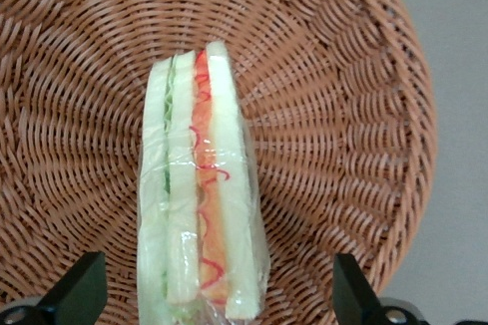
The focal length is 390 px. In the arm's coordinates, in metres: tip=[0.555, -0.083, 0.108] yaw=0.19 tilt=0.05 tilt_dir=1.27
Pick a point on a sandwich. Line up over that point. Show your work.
Sandwich: at (196, 209)
Going straight down, the gripper lands at: (222, 259)
Offset right in the image ≈ -0.011 m
Offset up in the image ≈ 0.021 m
Image right, in the arm's axes = (cos(yaw), sin(yaw)) = (cos(0.19), sin(0.19)) = (0.982, 0.189)
Image up, in the arm's axes = (-sin(yaw), cos(yaw)) = (-0.189, 0.982)
Move = offset right · image right + offset up · image up = -0.011 · (0.982, 0.189) + 0.021 · (-0.189, 0.982) = (-0.015, 0.019) m
Goal = tip + move = (0.555, -0.083) + (-0.015, 0.019) = (0.540, -0.064) m
Distance to move = √((-0.015)² + 0.019²) = 0.024 m
Lined up already (within 0.02 m)? 0.024 ≥ 0.02, so no
